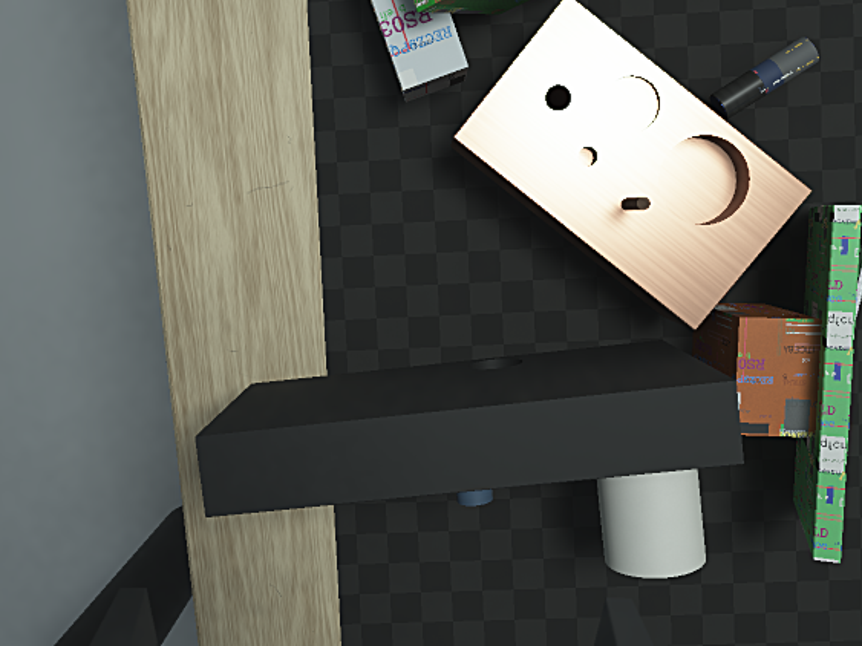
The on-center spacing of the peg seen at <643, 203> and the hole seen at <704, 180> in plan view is 3.4 cm.
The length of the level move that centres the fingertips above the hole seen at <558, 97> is 12.3 cm.
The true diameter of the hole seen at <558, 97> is 1.2 cm.
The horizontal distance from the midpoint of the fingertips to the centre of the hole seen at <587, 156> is 11.0 cm.
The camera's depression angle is 83 degrees.
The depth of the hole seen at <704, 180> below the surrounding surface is 1.8 cm.
